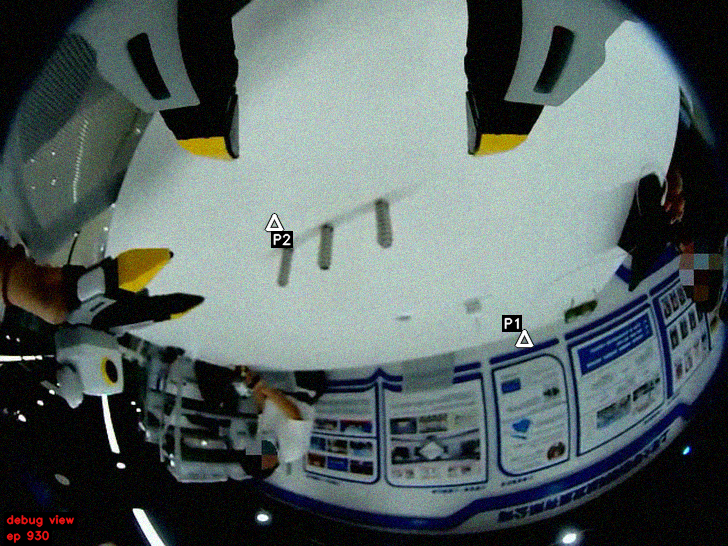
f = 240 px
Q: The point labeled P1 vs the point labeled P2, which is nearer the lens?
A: the point labeled P2
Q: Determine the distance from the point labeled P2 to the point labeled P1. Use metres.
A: roughly 2.25 m
